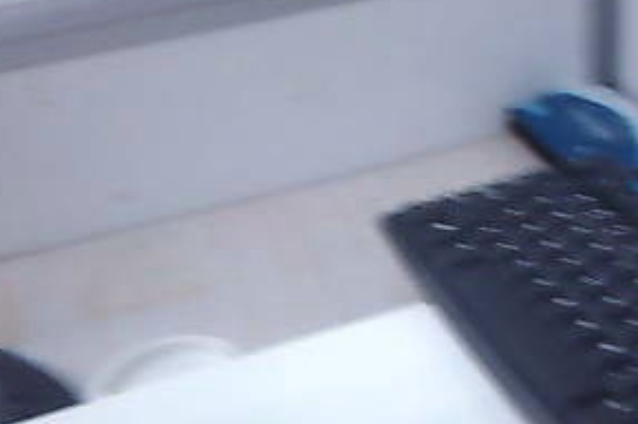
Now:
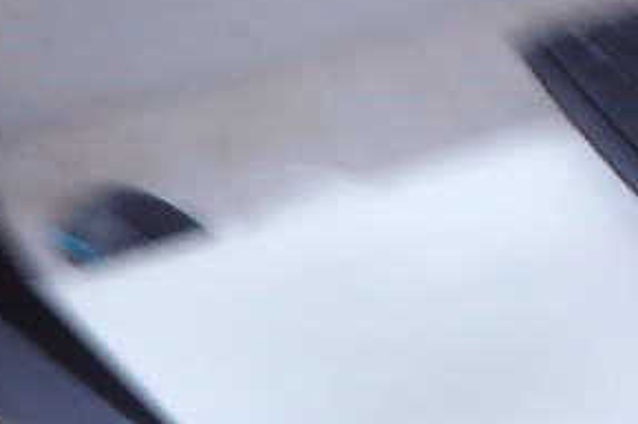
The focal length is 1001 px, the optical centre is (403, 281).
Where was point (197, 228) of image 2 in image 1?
[63, 396]
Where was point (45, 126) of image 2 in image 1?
out of view
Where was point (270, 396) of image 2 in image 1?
out of view
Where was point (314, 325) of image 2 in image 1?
out of view
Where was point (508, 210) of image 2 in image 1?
[364, 382]
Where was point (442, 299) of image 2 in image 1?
out of view
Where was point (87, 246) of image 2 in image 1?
out of view
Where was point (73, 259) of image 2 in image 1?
out of view
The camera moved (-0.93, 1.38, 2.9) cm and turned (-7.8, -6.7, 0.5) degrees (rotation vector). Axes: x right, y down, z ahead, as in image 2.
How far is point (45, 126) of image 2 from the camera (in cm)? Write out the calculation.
In image 1: out of view, so can't triangulate
Depth ≈ 67.1 cm
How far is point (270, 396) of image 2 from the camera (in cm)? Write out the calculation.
In image 1: out of view, so can't triangulate
Depth ≈ 36.7 cm
